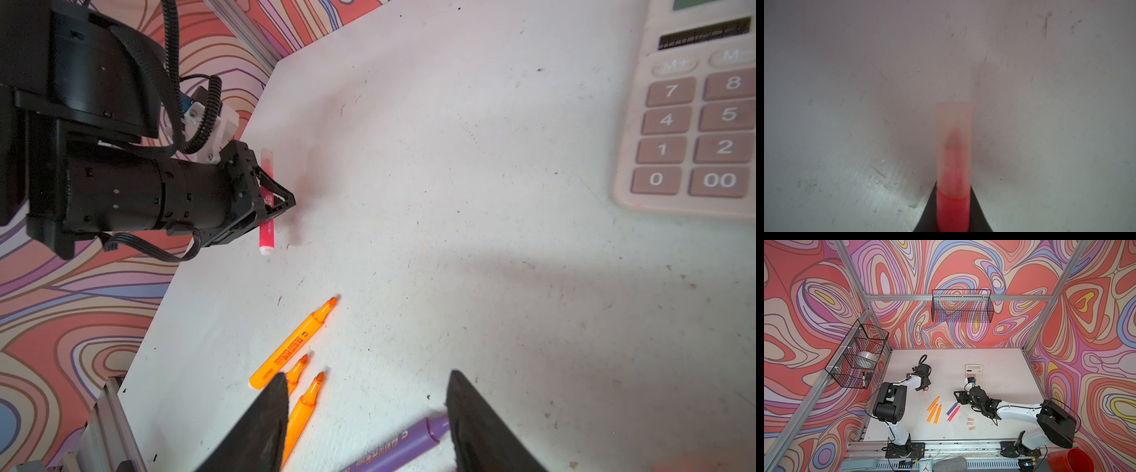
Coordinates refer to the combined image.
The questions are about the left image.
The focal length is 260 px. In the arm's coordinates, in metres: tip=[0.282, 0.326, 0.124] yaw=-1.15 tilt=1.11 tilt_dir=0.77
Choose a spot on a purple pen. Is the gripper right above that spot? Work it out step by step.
Purple pen: pixel (403, 446)
Going straight down, the gripper lands at: (454, 392)
Offset right in the image ≈ -0.034 m
Offset up in the image ≈ -0.027 m
Image right, in the arm's axes = (cos(yaw), sin(yaw)) = (cos(-1.15), sin(-1.15)) = (0.408, -0.913)
Image up, in the arm's axes = (-sin(yaw), cos(yaw)) = (0.913, 0.408)
Move = offset right · image right + offset up · image up = -0.034 · (0.408, -0.913) + (-0.027) · (0.913, 0.408) = (-0.039, 0.020) m
Goal = tip + move = (0.282, 0.326) + (-0.039, 0.020) = (0.243, 0.346) m
Distance to move = √((-0.039)² + 0.020²) = 0.044 m
Lined up (within 0.02 m)? 0.044 ≥ 0.02, so no
